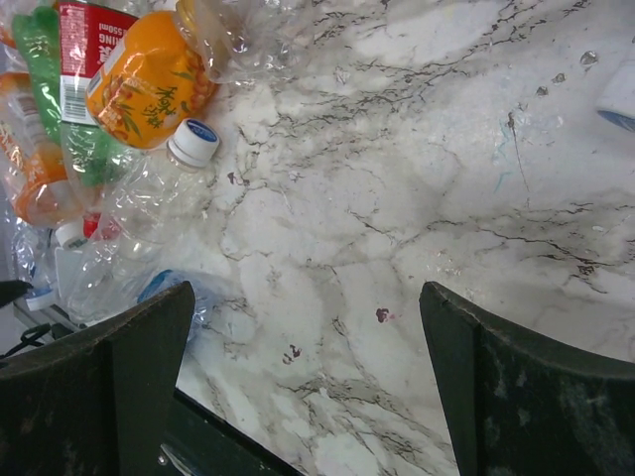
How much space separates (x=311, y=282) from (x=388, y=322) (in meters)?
0.059

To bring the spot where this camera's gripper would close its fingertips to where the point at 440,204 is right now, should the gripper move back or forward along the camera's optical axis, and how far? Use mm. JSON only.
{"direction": "forward", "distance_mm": 49}

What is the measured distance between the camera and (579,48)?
0.156 metres

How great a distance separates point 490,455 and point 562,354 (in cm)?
3.0

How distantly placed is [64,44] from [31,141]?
0.127 meters

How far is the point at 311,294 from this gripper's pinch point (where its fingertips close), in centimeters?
11.1

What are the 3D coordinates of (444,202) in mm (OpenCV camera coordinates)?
(63, -19, 197)

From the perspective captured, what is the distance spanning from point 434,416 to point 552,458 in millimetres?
160

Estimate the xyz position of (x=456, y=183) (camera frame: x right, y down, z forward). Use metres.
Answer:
(0.068, -0.028, 0.192)

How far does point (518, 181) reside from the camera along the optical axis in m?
0.175

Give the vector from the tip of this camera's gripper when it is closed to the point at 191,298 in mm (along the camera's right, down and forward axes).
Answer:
(-44, 3, 2)

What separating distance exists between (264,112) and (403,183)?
11.5 centimetres

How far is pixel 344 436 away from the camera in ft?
0.838

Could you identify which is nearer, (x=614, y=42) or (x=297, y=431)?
(x=614, y=42)

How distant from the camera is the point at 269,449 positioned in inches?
11.93

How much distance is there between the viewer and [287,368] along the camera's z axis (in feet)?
0.919

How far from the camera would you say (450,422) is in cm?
11.6

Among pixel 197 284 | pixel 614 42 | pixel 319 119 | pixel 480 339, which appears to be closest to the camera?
pixel 480 339

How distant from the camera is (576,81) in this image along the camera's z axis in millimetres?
158

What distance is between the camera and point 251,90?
0.886 feet

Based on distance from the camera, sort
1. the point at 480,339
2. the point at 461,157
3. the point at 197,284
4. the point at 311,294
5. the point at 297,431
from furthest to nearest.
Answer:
1. the point at 197,284
2. the point at 297,431
3. the point at 311,294
4. the point at 461,157
5. the point at 480,339

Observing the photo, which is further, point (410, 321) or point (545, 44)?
point (410, 321)

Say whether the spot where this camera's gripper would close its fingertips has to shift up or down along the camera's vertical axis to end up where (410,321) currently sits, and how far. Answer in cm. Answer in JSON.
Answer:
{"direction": "down", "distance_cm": 2.6}

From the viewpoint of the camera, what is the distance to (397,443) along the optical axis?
23.1 centimetres

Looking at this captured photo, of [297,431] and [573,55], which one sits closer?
[573,55]

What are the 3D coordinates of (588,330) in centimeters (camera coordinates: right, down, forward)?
(11.5, 3.9, 16.5)

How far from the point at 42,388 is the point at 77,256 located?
1.396ft
